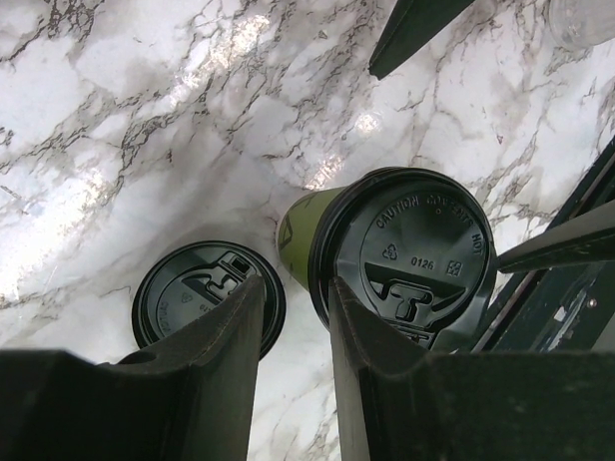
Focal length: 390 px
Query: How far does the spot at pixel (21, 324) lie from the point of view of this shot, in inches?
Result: 8.6
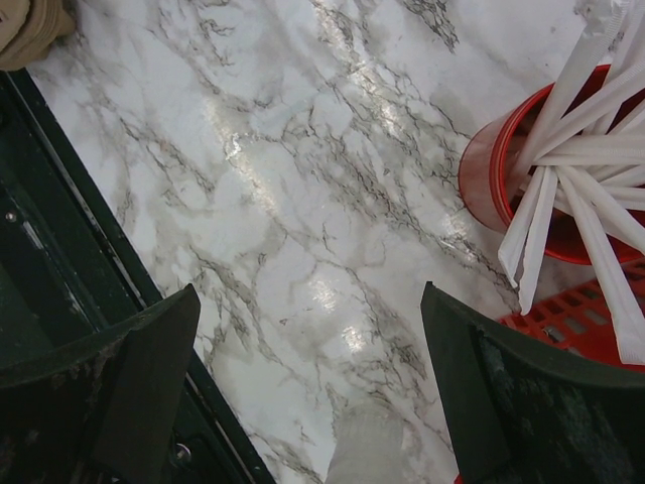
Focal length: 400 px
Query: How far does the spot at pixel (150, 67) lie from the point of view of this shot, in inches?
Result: 15.6
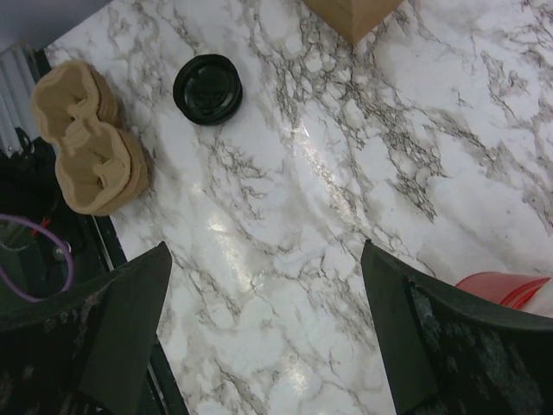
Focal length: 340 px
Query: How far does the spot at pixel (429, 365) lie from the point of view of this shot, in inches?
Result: 3.3
